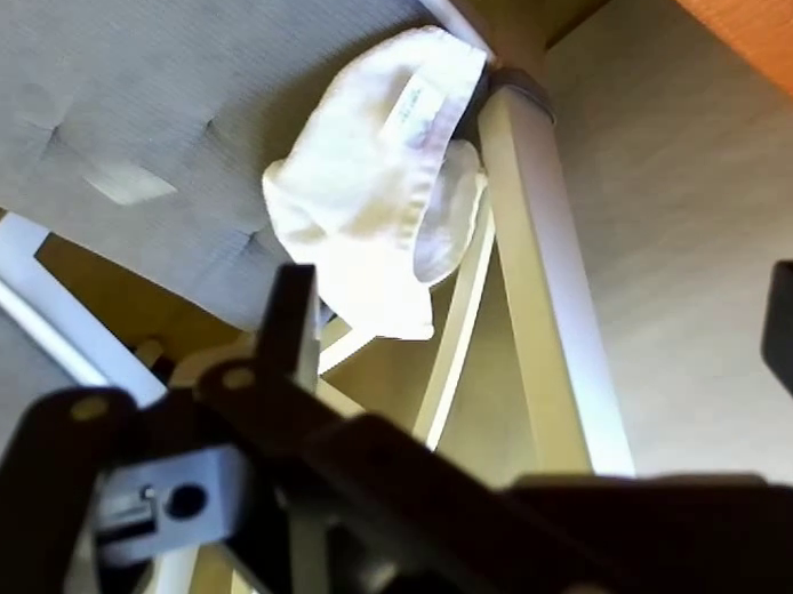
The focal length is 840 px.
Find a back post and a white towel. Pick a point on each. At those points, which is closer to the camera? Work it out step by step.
Back post: pixel (551, 264), depth ≈ 49.7 cm
White towel: pixel (368, 173), depth ≈ 60.6 cm
Compare the depths: 49.7 < 60.6
Closer: back post
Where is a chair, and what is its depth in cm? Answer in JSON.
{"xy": [155, 11], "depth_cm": 63.4}
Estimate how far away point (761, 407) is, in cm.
51.7
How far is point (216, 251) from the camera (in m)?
0.767
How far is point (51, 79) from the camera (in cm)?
67.4
